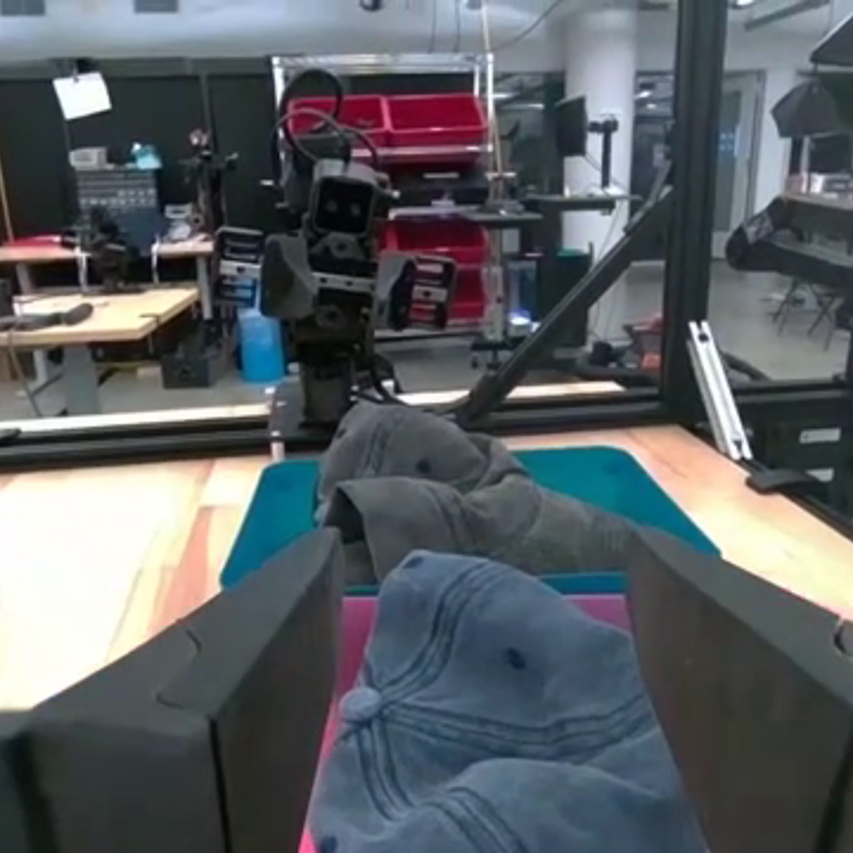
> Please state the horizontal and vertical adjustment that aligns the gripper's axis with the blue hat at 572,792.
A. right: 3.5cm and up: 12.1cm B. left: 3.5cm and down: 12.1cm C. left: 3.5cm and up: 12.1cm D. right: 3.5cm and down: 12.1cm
D.
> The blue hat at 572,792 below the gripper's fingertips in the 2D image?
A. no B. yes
B.
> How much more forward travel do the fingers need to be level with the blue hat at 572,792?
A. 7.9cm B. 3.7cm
A.
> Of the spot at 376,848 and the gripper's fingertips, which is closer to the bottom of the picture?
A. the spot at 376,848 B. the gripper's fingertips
A.
